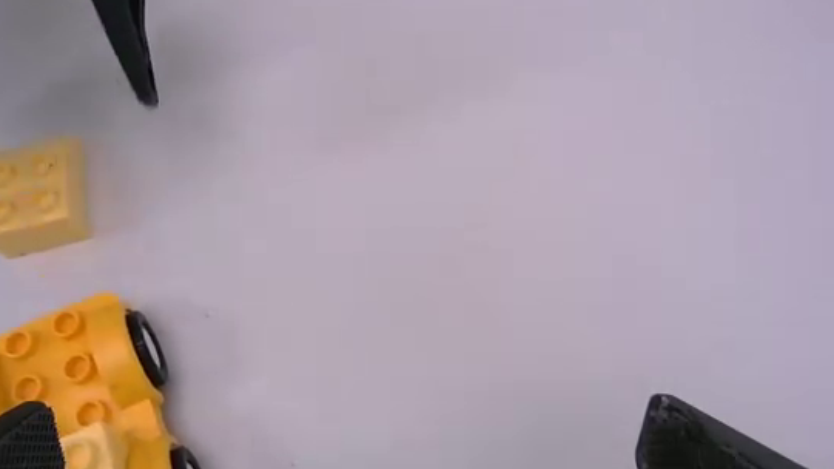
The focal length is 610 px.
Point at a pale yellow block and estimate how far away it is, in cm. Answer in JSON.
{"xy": [34, 212], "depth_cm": 22.2}
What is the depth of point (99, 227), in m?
0.239
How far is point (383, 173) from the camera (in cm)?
24.8
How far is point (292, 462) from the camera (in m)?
0.196
